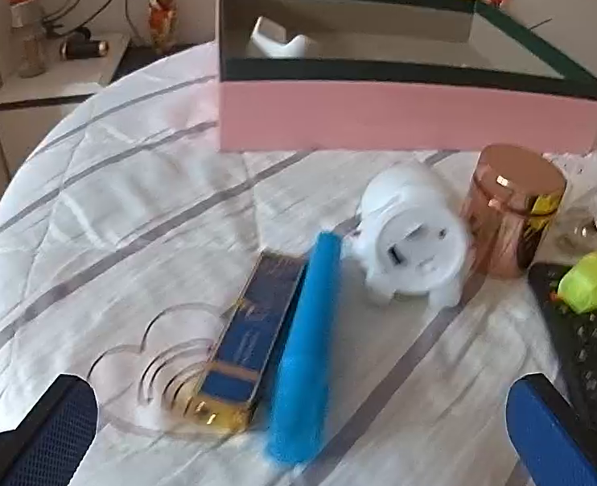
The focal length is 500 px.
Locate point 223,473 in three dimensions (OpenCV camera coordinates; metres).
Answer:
(-0.024, 0.074, 0.146)

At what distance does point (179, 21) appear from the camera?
127.4cm

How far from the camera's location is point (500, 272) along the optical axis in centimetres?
22.8

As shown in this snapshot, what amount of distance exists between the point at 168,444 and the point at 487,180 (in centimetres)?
17.1

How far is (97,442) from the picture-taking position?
15.0 cm

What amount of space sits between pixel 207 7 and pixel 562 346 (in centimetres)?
133.3

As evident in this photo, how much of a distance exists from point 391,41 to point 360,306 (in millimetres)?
358

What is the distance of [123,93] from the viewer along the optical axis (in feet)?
1.130

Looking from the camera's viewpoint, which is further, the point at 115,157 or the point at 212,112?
the point at 212,112

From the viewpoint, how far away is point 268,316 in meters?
0.184

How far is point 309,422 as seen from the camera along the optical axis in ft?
0.483

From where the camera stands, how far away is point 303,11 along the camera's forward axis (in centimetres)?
45.8

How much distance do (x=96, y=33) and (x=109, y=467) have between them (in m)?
1.370

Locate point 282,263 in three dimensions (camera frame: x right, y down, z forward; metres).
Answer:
(-0.007, 0.008, 0.207)

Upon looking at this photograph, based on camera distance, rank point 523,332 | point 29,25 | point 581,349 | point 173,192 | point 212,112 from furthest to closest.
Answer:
1. point 29,25
2. point 212,112
3. point 173,192
4. point 523,332
5. point 581,349

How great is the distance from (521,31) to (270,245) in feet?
1.136

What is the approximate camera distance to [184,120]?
317 millimetres

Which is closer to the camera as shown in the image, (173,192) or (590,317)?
(590,317)

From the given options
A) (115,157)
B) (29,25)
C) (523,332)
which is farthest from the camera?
(29,25)

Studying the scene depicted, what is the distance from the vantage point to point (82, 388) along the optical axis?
0.321 ft

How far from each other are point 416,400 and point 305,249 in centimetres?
9.0

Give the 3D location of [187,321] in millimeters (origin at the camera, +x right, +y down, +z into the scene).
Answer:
(-44, 31, 192)
